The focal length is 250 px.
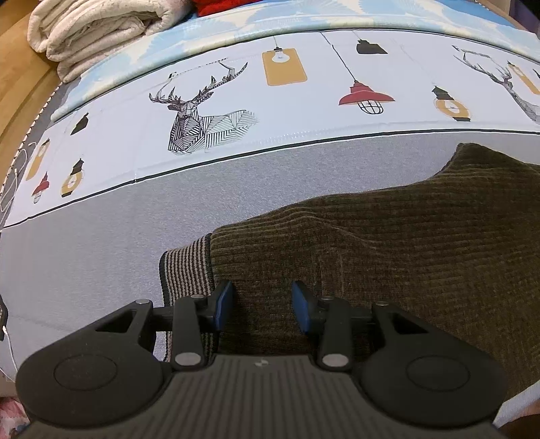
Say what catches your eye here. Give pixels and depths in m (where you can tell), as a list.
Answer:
- folded white blanket (101, 30)
- striped cuff (185, 266): 0.184 m
- bed sheet (303, 101): 0.314 m

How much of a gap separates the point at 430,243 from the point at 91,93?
30.37 inches

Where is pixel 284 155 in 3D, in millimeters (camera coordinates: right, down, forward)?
(23, -80, 280)

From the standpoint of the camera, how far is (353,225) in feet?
0.657

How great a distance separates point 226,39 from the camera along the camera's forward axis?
43.2 cm

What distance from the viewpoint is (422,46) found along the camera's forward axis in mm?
340

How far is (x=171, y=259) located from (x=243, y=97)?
0.877ft

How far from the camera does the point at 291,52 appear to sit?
1.230ft

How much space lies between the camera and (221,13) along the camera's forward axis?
1.718 feet

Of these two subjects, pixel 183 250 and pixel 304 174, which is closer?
pixel 183 250

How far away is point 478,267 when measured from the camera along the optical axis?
16.7 cm

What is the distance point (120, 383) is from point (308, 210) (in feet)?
0.591

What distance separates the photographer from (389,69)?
1.045 feet

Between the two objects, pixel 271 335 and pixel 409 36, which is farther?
pixel 409 36

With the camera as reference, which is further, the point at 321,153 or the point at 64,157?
the point at 64,157

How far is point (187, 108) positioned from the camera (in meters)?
0.356

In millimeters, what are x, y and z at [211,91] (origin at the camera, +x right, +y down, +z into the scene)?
(-86, -219, 364)

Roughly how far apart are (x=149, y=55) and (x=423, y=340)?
2.381 ft
